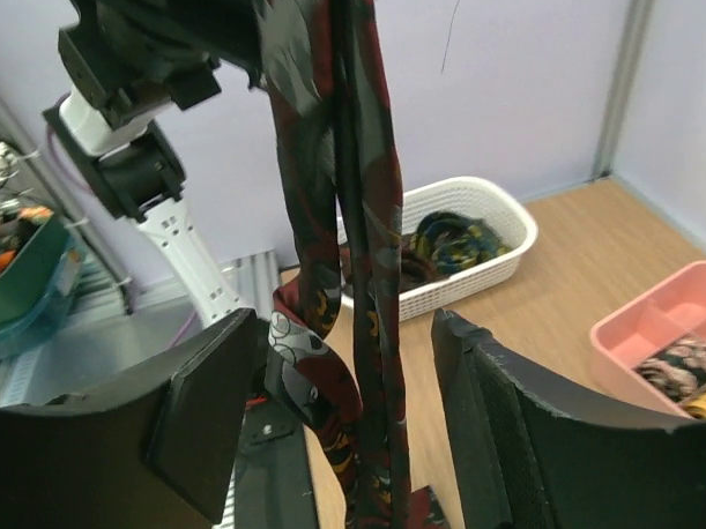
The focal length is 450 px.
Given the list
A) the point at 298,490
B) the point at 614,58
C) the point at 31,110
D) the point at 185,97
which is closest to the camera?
the point at 185,97

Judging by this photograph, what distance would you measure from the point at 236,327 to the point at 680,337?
633mm

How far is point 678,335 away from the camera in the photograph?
58.3cm

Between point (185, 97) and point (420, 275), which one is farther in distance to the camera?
point (420, 275)

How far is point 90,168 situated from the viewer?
443 millimetres

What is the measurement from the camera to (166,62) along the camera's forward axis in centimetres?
22.4

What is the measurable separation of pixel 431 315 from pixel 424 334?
0.039 meters

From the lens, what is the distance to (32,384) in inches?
31.03

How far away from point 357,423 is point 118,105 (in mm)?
224

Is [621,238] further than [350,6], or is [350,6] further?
[621,238]

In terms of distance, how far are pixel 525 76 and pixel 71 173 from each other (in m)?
0.785

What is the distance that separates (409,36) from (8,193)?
67.6cm

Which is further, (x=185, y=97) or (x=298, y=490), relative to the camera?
(x=298, y=490)

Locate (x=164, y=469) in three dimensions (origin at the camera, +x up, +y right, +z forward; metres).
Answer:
(-0.034, -0.031, 0.075)

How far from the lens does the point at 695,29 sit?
0.682 meters

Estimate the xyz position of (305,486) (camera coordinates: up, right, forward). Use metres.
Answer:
(-0.286, -0.061, 0.580)

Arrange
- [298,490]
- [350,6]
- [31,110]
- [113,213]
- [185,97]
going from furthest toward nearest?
[31,110], [298,490], [113,213], [185,97], [350,6]

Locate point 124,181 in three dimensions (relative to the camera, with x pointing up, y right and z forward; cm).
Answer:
(8.5, -23.4, 46.0)

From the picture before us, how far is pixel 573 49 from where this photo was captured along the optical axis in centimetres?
78.4

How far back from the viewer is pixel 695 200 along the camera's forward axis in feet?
2.518

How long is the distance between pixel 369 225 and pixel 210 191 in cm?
75.9

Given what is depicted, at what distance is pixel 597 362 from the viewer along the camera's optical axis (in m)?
0.577

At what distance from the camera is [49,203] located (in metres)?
0.729
